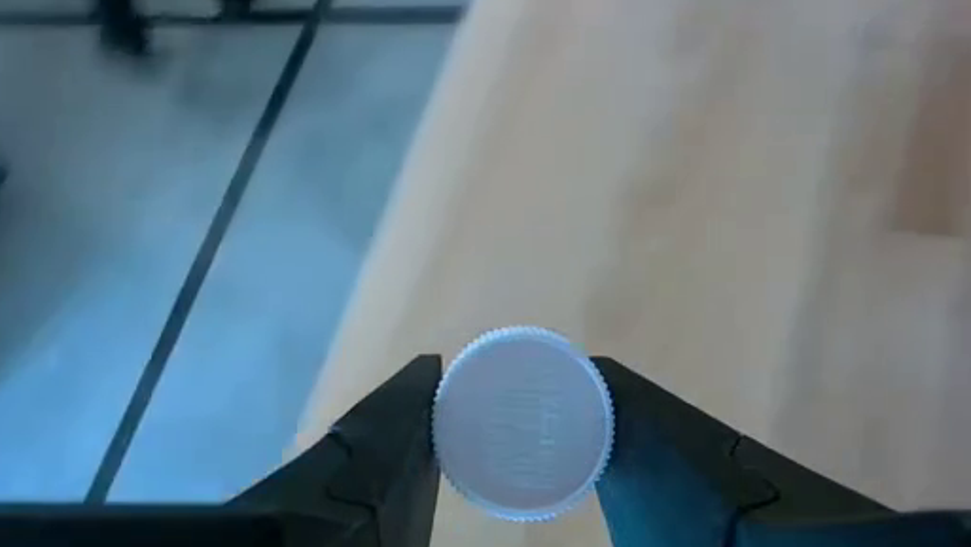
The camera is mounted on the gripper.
How far are the gripper fingertips from the round white ribbed cap seen at (525, 419) (metres)? Number only.
Answer: 0.027
